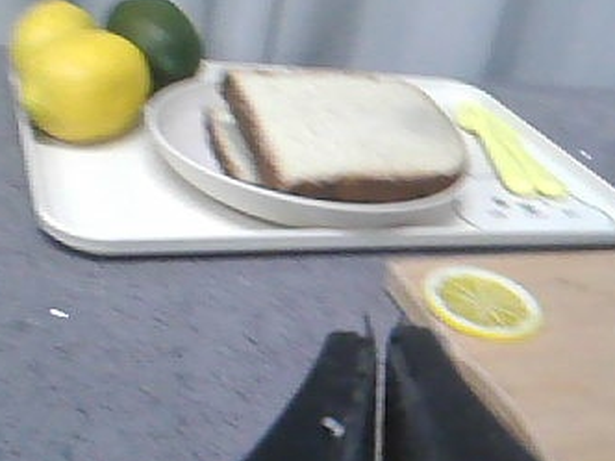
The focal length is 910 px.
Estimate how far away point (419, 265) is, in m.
0.47
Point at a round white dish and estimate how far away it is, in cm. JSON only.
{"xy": [176, 126], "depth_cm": 57.3}
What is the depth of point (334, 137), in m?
0.52
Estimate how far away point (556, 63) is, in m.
0.93
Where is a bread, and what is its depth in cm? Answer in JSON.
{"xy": [345, 136], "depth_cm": 52.9}
